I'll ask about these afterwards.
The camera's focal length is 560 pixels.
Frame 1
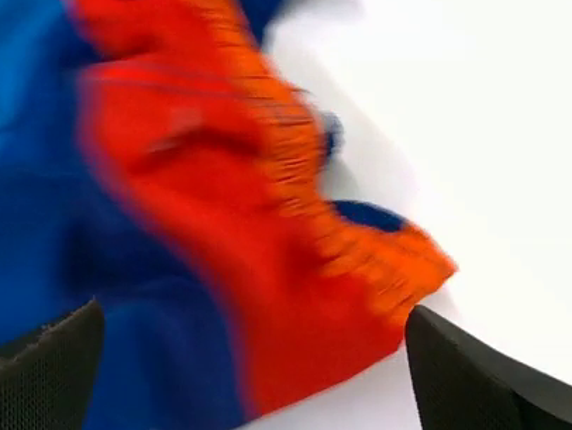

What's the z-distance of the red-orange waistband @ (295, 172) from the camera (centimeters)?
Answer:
I'd estimate 22.5 cm.
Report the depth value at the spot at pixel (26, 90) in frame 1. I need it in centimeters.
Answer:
27.6 cm, roughly.
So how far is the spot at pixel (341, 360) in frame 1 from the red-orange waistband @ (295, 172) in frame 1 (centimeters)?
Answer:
Around 7.8 cm, point to point.
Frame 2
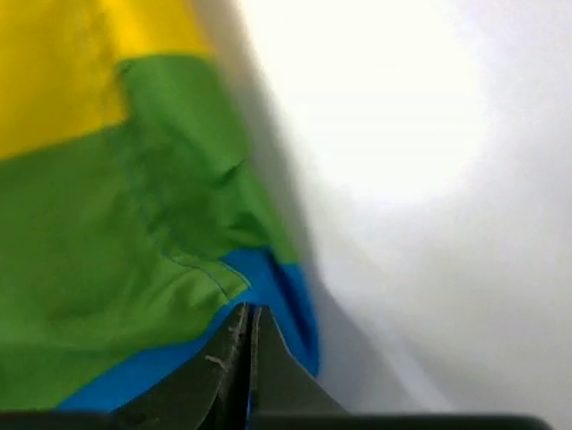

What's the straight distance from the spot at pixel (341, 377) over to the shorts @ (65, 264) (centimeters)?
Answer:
Looks like 9.7 cm.
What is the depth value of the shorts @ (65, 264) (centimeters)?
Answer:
Somewhere near 17.7 cm.
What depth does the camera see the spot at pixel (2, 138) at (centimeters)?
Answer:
Estimated at 17.9 cm.
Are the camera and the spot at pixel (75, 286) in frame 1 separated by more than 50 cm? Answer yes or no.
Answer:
no
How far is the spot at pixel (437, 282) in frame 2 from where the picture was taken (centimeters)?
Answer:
16.2 cm, roughly.
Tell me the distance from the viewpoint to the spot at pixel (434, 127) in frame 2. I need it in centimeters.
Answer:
It's 15.9 cm away.
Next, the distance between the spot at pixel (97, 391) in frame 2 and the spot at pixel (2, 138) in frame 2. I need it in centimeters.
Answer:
About 8.8 cm apart.
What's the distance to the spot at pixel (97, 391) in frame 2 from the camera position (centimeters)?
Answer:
Close to 17.3 cm.
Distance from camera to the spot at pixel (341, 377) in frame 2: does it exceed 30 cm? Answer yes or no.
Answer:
no
